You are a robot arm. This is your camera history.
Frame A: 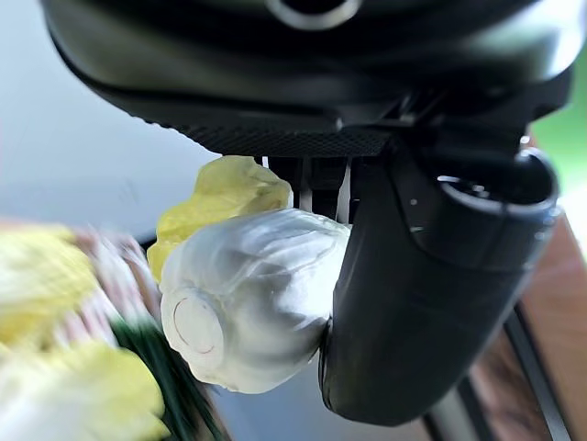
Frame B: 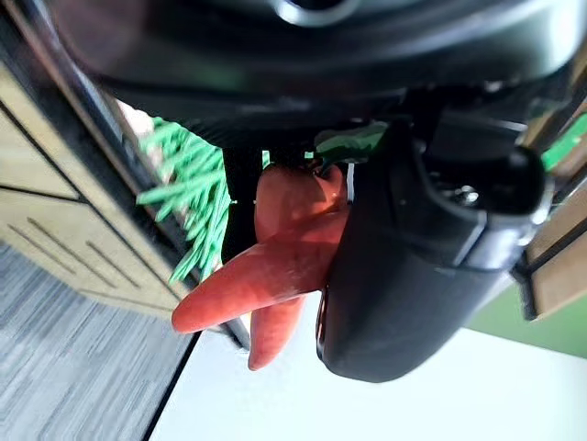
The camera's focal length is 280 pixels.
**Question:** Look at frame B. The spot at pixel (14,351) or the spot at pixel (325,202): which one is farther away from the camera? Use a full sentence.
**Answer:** Seen from the camera, of the spot at pixel (14,351) and the spot at pixel (325,202) the further one is the spot at pixel (14,351).

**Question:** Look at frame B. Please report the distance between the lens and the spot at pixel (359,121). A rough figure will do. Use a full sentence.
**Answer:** Along the camera's viewing axis, the spot at pixel (359,121) is 61 mm out.

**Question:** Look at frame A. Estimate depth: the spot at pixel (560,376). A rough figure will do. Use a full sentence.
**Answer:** The distance from the camera to the spot at pixel (560,376) comes out to 310 mm.

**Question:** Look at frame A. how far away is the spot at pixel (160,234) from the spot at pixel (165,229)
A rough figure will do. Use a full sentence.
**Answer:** A string stretched from the spot at pixel (165,229) to the spot at pixel (160,234) would measure 3 mm.

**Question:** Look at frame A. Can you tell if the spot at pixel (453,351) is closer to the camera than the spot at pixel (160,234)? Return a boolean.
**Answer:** True

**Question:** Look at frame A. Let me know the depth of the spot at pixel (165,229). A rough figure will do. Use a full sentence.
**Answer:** The camera is separated from the spot at pixel (165,229) by 113 mm.

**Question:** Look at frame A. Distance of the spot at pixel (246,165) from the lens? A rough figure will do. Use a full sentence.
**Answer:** The estimated depth of the spot at pixel (246,165) from the camera is 112 mm.

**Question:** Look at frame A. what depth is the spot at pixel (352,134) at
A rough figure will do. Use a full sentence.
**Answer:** The spot at pixel (352,134) appears at a camera distance of 61 mm.

